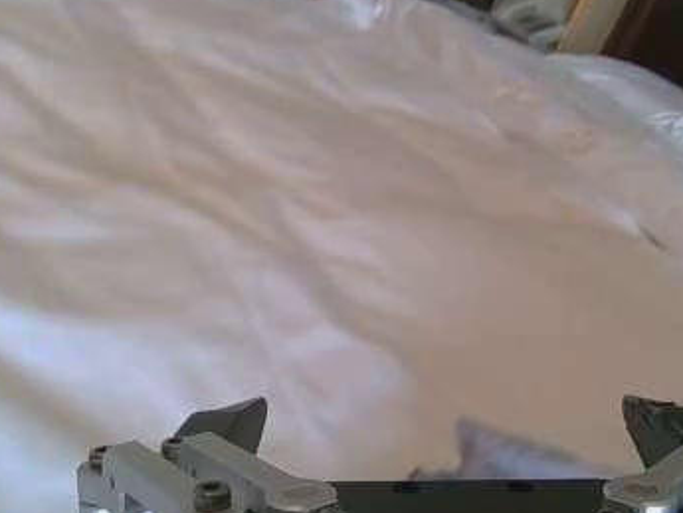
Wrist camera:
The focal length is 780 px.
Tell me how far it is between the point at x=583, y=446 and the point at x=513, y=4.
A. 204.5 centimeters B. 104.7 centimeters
A
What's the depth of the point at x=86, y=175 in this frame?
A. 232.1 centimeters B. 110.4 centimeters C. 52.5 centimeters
C
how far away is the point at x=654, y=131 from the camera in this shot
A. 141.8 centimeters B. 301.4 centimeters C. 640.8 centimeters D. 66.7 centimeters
A
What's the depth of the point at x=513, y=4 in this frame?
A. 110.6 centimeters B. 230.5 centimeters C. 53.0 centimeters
B
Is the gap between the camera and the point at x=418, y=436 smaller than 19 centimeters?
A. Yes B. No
B
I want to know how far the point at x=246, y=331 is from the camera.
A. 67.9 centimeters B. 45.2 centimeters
B
